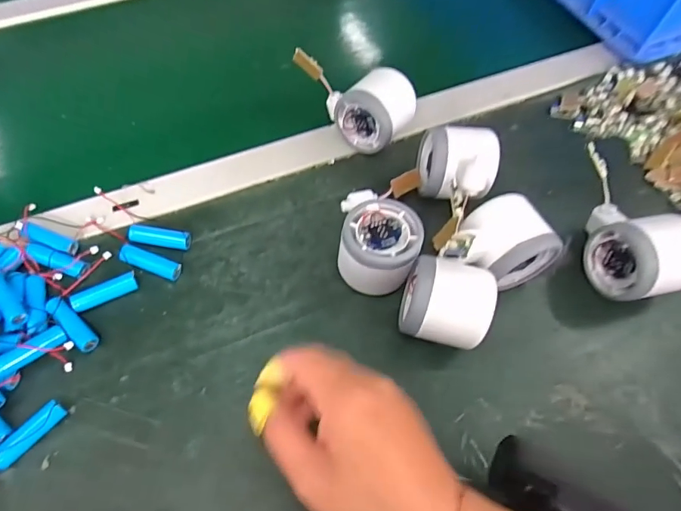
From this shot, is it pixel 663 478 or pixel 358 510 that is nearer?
pixel 358 510

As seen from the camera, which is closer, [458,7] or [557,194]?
[557,194]

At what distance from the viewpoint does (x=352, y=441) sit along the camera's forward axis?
216 mm

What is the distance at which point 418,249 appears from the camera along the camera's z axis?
0.338 meters

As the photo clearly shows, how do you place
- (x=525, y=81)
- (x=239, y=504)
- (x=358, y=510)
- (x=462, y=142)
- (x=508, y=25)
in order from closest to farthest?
1. (x=358, y=510)
2. (x=239, y=504)
3. (x=462, y=142)
4. (x=525, y=81)
5. (x=508, y=25)

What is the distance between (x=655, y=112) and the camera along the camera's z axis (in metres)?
0.498

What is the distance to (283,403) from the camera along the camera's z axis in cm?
25.1

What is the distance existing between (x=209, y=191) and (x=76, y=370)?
191mm

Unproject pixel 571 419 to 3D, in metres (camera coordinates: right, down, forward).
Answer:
(0.158, 0.115, 0.326)

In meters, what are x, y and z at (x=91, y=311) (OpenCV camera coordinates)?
(-0.196, 0.044, 0.330)

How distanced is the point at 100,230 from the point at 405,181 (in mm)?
268

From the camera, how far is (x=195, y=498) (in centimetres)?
27.4

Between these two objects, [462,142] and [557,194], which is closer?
[462,142]

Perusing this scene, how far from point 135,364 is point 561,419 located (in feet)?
1.003

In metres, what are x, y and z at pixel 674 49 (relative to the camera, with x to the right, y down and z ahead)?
(0.352, -0.217, 0.546)

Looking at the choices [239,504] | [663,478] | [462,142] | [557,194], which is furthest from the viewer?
[557,194]

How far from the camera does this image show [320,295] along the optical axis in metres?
0.363

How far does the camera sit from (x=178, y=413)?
299 millimetres

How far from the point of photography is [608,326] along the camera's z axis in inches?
14.87

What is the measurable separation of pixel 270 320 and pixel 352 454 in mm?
154

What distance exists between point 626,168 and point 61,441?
53.8 cm

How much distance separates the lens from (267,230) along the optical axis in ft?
1.286

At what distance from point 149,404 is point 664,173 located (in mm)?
489
